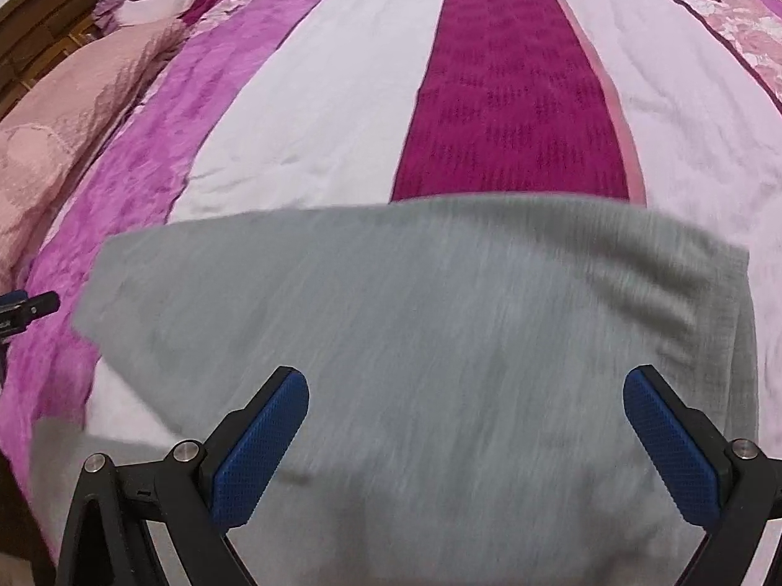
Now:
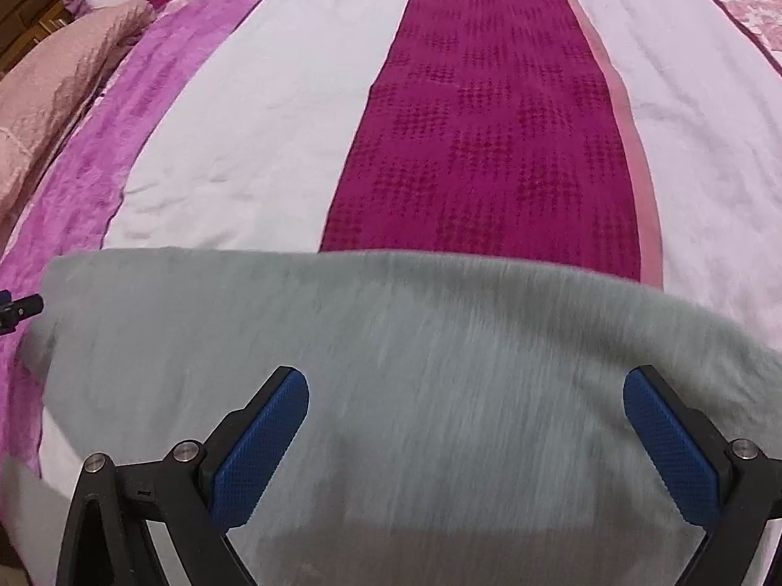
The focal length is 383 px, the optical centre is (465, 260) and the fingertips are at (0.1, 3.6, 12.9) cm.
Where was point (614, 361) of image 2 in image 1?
[615, 258]
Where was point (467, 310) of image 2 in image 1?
[507, 232]
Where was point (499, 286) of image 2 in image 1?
[529, 212]
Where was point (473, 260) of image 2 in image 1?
[511, 196]
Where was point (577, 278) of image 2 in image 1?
[583, 201]
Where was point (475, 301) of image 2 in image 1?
[513, 226]
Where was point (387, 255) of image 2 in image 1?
[446, 199]
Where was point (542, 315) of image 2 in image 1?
[561, 230]
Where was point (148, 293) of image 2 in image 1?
[226, 249]
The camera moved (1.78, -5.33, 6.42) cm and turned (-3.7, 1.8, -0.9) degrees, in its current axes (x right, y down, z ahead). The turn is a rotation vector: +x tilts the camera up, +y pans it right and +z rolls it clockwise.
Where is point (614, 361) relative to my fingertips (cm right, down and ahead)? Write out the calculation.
Same point in image 1: (615, 258)
Lens distortion: small
Without the rotation = (615, 258) rotated by (3.7, -1.8, 0.9) degrees = (602, 236)
Shift in y = 236 - 361 = -125 px
Pixels from centre = 236 - 260 = -24 px
Depth = (focal length × move down - pixels from centre × move ahead) / shift = (383 × (-5.33) - (-24) × 6.42) / (-125) = (-2041.39 - (-154.08)) / (-125) = -1887.31 / (-125) = 15.1 cm
Right of the camera ≈ 6.4 cm
Down from the camera ≈ 4.4 cm
Offset = (right, down, depth) - fingertips = (6.4, 4.4, 15.1) - (0.1, 3.6, 12.9) = (6.3, 0.8, 2.2) cm
If I closed now, would that point be between the fingertips? no
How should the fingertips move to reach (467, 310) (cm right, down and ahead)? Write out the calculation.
Same point in image 1: (507, 232)
Lens distortion: small
Without the rotation = (507, 232) rotated by (3.7, -1.8, 0.9) degrees = (496, 208)
Shift in y = 208 - 310 = -102 px
Pixels from centre = 208 - 260 = -52 px
Depth = (focal length × move down - pixels from centre × move ahead) / shift = (383 × (-5.33) - (-52) × 6.42) / (-102) = (-2041.39 - (-333.84)) / (-102) = -1707.55 / (-102) = 16.7 cm
Right of the camera = (x - centre x) × depth / focal length = (467 - 465) × 16.7 / 383 = 0.1 cm
Down from the camera = (y - centre y) × depth / focal length = (310 - 260) × 16.7 / 383 = 2.2 cm
Offset = (right, down, depth) - fingertips = (0.1, 2.2, 16.7) - (0.1, 3.6, 12.9) = (0.0, -1.4, 3.8) cm
If I closed now, would that point be between the fingertips? no
